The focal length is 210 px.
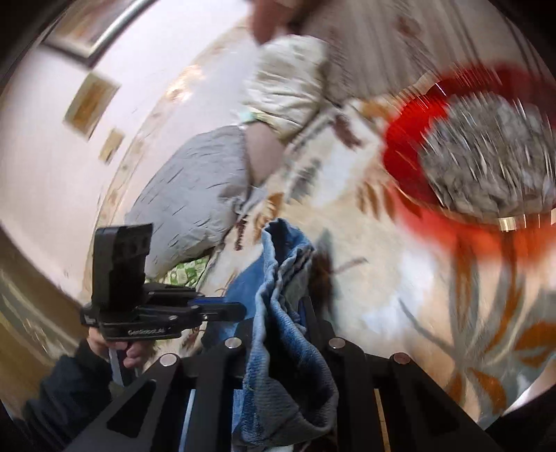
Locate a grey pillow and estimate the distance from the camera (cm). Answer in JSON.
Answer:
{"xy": [195, 195], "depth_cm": 56.4}

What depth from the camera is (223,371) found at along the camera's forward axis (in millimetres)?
65

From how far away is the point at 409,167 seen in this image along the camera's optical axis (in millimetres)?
157

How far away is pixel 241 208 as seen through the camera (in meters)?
0.581

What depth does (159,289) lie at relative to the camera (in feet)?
0.727

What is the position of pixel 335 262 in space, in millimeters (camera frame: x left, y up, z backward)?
(-56, -19, -215)

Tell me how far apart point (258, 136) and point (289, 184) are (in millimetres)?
298

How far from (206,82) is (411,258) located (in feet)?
3.463

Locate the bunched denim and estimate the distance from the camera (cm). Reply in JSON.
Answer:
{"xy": [285, 320], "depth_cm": 9.8}

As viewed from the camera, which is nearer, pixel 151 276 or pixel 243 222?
pixel 243 222

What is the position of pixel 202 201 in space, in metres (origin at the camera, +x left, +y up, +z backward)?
(0.215, 0.118, -0.551)

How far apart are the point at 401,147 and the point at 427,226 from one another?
84 mm

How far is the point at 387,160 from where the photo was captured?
15.8cm

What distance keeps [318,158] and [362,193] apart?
203 millimetres

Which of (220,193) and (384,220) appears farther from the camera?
(220,193)

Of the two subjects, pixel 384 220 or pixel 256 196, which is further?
pixel 256 196

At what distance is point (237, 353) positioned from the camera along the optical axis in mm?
78

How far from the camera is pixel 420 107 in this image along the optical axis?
0.532ft

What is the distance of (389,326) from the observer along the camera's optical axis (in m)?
0.129
